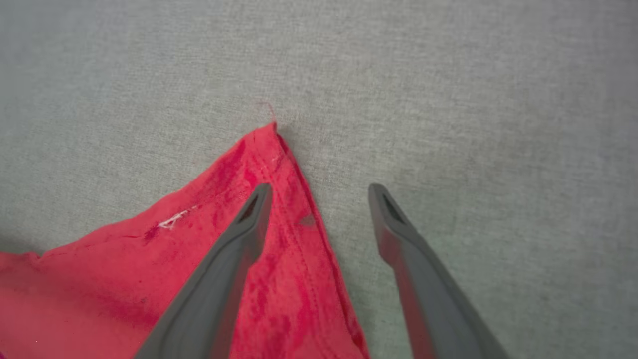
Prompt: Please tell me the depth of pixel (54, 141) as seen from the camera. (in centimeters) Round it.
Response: approximately 18 cm

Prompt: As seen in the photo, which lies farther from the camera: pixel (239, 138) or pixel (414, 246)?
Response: pixel (239, 138)

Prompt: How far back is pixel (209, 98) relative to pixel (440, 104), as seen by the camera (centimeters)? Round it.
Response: approximately 3 cm

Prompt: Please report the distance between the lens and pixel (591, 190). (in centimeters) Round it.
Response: approximately 11 cm

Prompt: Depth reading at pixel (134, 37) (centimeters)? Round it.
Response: approximately 18 cm

